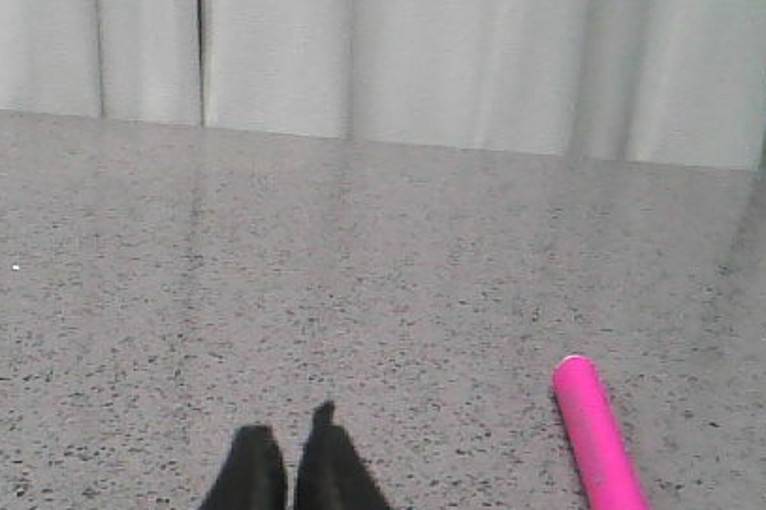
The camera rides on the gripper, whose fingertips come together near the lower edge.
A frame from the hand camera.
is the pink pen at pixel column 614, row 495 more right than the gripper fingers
yes

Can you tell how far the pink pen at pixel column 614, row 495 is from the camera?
264 mm

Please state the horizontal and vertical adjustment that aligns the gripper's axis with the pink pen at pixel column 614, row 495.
right by 92 mm / down by 92 mm

